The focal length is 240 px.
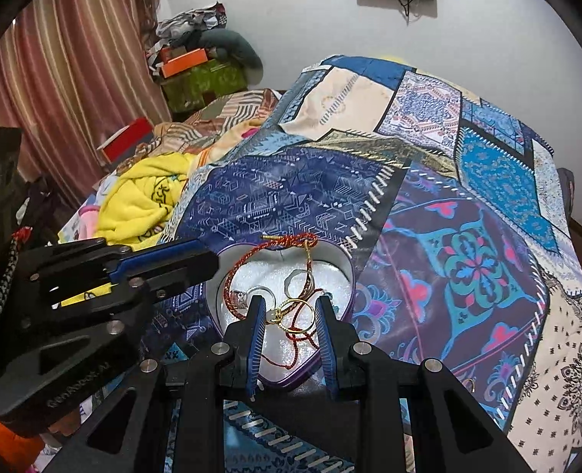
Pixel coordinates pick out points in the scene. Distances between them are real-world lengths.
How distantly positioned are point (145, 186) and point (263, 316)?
0.41 metres

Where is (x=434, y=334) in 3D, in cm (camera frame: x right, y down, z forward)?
(10.6, 7.1, 14.0)

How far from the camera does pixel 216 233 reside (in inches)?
8.28

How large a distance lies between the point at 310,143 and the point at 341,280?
0.27 meters

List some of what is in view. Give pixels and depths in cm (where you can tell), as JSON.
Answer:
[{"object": "heart-shaped purple box", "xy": [347, 272], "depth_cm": 14.8}, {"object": "red-gold cord bracelet", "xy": [244, 258]}, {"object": "small gold ring", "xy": [469, 383]}, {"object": "patchwork bedspread", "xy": [467, 260], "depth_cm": 15.4}, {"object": "silver ring", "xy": [294, 280]}]

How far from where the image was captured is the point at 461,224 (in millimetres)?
175

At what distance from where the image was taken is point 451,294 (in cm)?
14.6

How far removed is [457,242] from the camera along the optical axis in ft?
0.54

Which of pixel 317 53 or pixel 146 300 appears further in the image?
pixel 317 53

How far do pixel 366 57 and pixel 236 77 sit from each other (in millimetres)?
1167

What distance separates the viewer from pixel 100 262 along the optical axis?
0.10 metres

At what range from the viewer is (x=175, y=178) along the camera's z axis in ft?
1.36

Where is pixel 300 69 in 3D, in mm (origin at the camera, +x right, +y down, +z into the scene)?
(63, -1068, 1240)

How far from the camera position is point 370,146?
12.81 inches

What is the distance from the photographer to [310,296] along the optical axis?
14.8 cm

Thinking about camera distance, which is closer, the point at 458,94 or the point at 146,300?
the point at 146,300

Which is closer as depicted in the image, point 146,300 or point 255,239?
point 146,300

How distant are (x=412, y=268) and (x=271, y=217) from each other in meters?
0.13
